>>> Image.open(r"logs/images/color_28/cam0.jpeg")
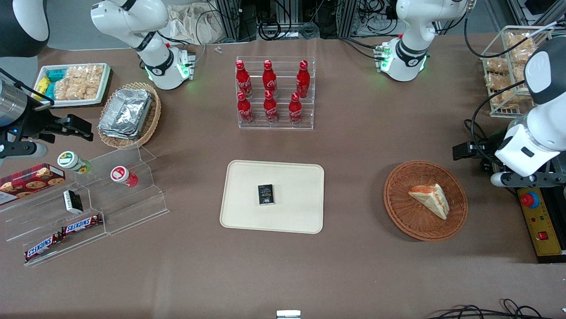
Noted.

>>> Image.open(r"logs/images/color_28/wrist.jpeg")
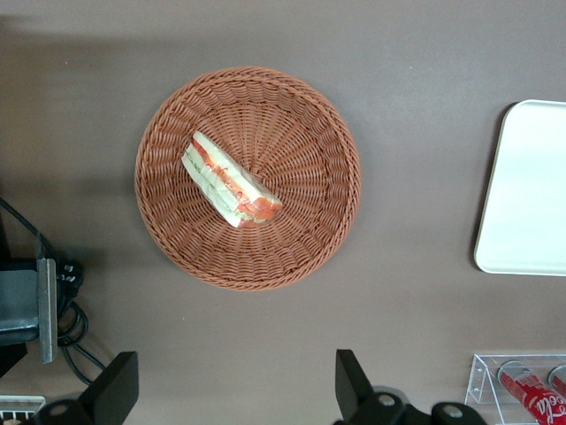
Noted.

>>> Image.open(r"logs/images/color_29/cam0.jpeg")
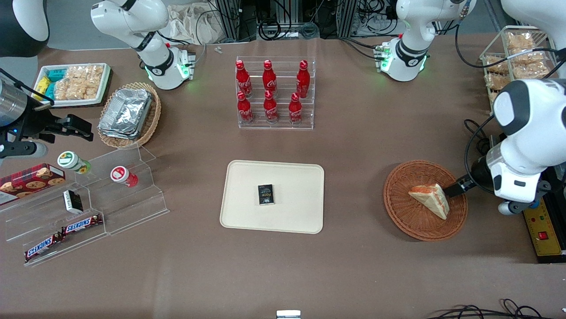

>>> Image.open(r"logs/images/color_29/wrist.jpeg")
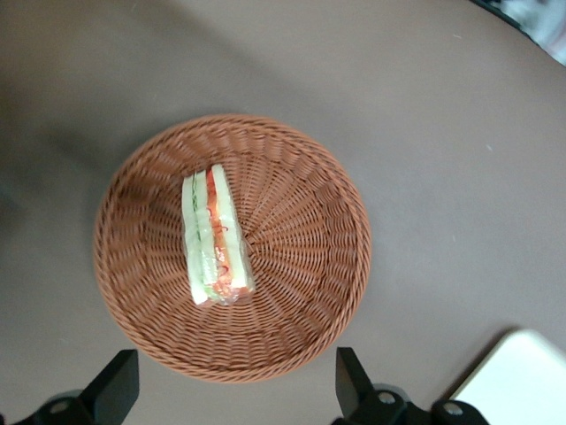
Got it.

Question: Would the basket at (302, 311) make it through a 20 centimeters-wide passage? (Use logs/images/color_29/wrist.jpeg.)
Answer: No

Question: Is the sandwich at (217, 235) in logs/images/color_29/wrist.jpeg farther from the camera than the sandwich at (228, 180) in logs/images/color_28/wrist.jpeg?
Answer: No

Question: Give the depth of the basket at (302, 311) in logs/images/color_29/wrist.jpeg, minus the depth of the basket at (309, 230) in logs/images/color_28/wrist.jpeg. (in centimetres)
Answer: -8.7 centimeters

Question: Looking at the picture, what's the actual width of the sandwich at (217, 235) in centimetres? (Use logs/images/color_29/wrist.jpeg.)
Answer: 5.4 centimeters

